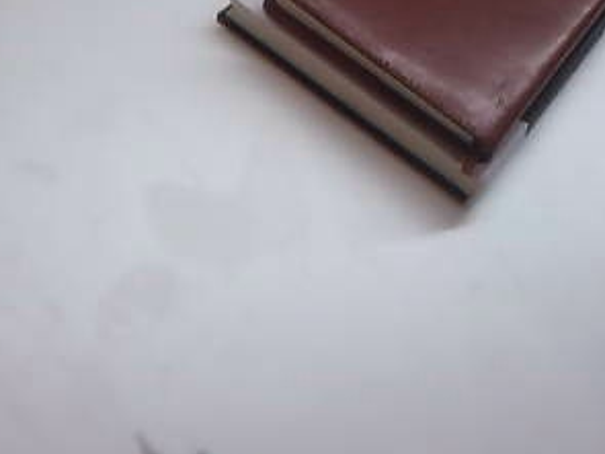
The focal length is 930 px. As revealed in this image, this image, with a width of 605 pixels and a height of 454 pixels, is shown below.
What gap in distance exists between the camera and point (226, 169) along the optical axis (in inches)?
18.43

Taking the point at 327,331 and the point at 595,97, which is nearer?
the point at 327,331

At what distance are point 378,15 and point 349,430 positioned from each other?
0.211 m

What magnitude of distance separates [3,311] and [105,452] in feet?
0.246

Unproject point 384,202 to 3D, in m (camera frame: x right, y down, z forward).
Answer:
(0.043, -0.013, 0.482)

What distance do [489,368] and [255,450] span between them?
0.121m

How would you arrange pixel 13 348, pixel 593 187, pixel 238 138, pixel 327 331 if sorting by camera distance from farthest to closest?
pixel 593 187, pixel 238 138, pixel 327 331, pixel 13 348

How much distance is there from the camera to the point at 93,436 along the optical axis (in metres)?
0.391

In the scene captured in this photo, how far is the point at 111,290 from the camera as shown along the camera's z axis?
0.423 metres

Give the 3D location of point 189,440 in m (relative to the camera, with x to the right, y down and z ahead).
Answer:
(-0.047, 0.088, 0.400)

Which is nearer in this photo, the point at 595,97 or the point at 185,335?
the point at 185,335

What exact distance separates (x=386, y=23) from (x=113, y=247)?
18.2cm

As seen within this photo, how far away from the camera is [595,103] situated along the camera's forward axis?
55.6 centimetres

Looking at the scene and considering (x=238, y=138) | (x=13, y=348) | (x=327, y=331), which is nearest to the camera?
(x=13, y=348)

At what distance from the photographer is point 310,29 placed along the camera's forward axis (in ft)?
1.596

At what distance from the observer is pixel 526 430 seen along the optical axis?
17.34 inches

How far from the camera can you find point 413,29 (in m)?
0.485

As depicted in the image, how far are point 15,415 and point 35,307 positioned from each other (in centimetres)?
4.7

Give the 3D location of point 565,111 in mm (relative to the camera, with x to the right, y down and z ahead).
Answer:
(156, -68, 546)

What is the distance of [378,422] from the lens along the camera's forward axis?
1.393 ft

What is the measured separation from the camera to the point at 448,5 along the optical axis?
0.501m

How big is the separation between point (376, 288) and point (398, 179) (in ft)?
0.219

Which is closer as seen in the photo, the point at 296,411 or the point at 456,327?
the point at 296,411
